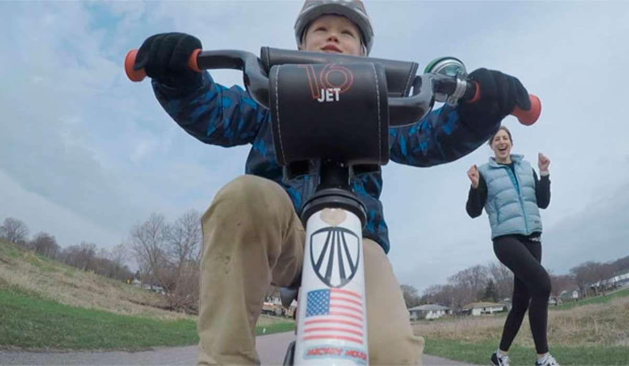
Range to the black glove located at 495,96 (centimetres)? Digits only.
68
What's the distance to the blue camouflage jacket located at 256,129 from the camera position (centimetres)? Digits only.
92
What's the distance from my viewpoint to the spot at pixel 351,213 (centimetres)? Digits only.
54
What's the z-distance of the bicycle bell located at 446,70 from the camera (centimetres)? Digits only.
68
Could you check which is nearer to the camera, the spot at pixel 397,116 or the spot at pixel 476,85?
spot at pixel 397,116
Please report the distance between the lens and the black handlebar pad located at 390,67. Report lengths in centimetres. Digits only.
60
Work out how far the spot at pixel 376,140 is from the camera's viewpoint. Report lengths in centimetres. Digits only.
54
